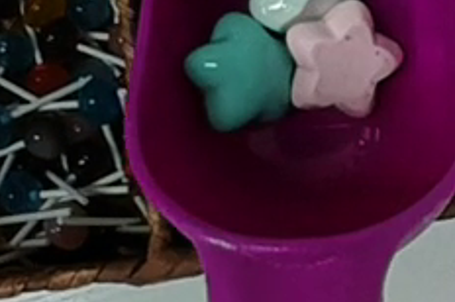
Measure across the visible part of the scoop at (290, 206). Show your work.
Real size ≈ 3.9 cm
Endpoints: (157, 206), (444, 206)
Size in the image = 444 − 157 = 287 px
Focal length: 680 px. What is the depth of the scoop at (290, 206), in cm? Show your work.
Distance from the camera = focal length × real size / size in the image = 680 × 3.9 / 287 = 9.2 cm
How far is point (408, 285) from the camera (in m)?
0.227
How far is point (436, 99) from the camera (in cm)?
10.9
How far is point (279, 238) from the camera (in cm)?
8.4
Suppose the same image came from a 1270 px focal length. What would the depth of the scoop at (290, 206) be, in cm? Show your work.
Distance from the camera = focal length × real size / size in the image = 1270 × 3.9 / 287 = 17.3 cm
